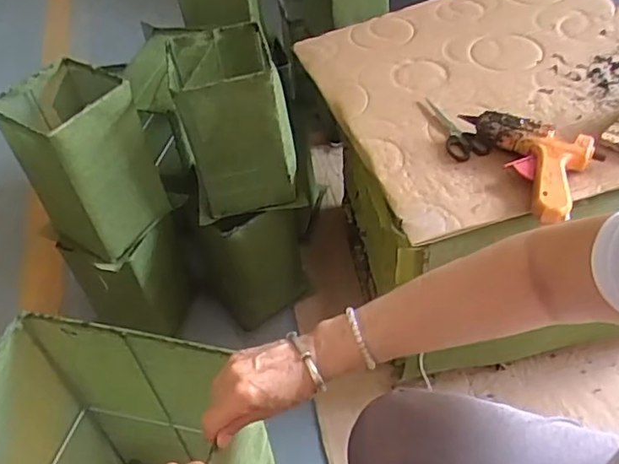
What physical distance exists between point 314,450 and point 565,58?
0.759 metres

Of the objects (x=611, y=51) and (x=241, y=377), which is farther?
(x=611, y=51)

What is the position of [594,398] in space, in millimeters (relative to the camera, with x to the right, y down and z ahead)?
(456, 267, 972)

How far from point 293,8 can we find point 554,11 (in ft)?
1.897

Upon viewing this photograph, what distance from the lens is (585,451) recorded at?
48.5 centimetres

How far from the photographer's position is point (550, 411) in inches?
38.67

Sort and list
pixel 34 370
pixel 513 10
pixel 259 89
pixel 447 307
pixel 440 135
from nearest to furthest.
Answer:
pixel 447 307, pixel 34 370, pixel 259 89, pixel 440 135, pixel 513 10

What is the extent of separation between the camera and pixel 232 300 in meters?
1.152

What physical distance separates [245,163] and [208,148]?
0.245ft

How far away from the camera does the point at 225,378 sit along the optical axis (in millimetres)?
538

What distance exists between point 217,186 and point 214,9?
1.213 feet

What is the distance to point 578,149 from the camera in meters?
0.826

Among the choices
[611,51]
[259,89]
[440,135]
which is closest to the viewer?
[259,89]

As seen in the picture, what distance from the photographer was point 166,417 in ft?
2.494

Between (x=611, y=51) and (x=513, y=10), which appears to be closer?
(x=611, y=51)

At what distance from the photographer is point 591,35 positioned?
104.1 centimetres

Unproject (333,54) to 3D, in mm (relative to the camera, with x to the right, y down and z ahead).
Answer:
(43, -325, 1091)

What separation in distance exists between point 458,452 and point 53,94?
72.6 centimetres

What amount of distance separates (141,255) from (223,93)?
30.4 cm

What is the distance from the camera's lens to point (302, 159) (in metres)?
1.496

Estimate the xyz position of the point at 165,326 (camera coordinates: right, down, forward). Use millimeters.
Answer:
(-256, 167, 1062)

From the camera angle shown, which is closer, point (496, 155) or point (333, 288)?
point (496, 155)

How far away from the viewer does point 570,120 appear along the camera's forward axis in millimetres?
908
